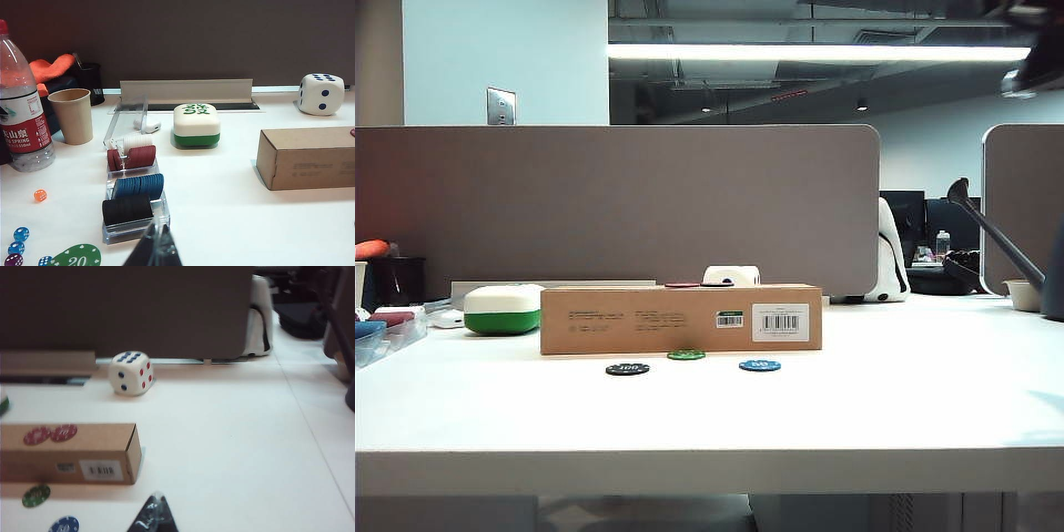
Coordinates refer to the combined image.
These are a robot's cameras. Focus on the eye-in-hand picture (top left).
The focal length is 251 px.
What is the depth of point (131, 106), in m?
0.655
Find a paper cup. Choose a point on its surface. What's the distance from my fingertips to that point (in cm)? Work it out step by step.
Where the fingertips would meet: pixel (157, 234), depth ~ 9.5 cm
Paper cup: pixel (71, 116), depth ~ 46.3 cm
Ahead = object depth - fingertip depth = 46.3 - 9.5 = 36.8 cm
Right of the fingertips ~ -19.4 cm
Down from the fingertips ~ -7.0 cm
Distance = sqrt(ahead**2 + right**2 + down**2) = sqrt(36.8**2 + (-19.4)**2 + (-7.0)**2) = 42.2 cm
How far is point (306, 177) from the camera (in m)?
0.354
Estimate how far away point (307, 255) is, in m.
0.267
